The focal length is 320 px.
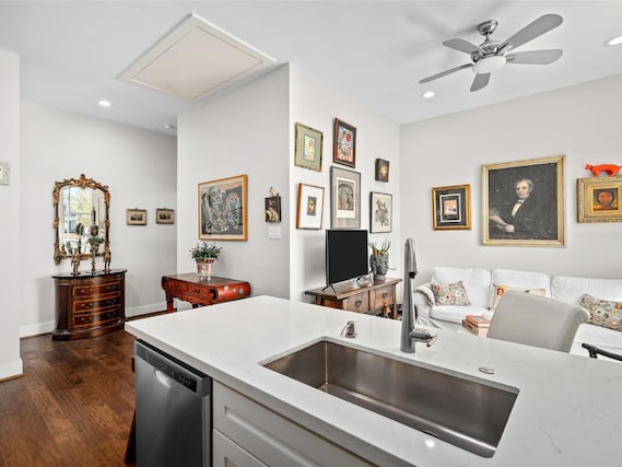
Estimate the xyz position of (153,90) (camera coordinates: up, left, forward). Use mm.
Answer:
(1525, 1682, 3374)

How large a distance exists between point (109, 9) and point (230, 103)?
1.40 m

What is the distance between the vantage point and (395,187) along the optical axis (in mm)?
4769

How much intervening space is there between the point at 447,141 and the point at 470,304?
85.6 inches

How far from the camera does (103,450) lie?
184cm

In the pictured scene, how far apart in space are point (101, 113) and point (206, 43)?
2452 mm

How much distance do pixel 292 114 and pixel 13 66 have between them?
2.45m

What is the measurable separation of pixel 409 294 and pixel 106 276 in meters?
4.03

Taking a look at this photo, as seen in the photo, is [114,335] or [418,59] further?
[114,335]

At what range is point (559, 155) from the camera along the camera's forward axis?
3743mm

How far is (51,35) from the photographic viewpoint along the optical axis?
8.04 ft

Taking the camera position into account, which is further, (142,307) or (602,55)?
(142,307)

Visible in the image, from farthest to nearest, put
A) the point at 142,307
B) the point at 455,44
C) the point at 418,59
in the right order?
the point at 142,307 > the point at 418,59 > the point at 455,44

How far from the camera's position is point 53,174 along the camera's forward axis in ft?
12.9

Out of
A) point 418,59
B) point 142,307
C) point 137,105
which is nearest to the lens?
point 418,59

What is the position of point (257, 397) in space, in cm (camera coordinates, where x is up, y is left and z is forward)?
(-44, 14, 85)

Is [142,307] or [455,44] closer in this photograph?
[455,44]

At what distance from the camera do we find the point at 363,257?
3442 mm

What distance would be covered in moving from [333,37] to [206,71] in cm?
123

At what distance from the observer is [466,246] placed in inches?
171

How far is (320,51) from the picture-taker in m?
2.81

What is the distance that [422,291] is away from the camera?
12.8 feet

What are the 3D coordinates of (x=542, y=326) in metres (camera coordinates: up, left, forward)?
(-0.38, -0.96, 1.38)
